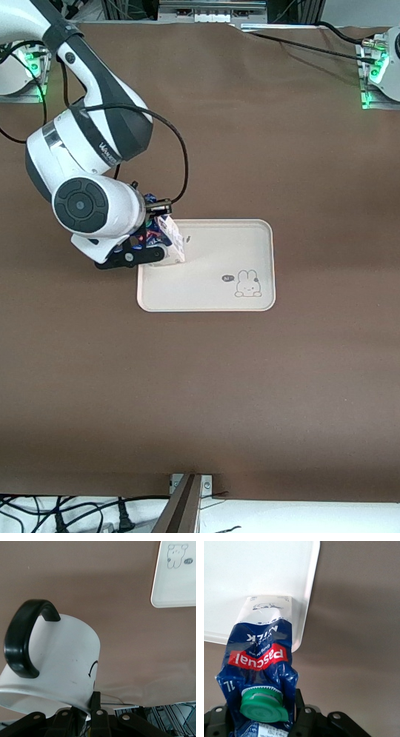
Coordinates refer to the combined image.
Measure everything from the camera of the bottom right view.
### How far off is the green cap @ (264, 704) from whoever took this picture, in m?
0.103

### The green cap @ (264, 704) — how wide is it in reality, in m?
0.029

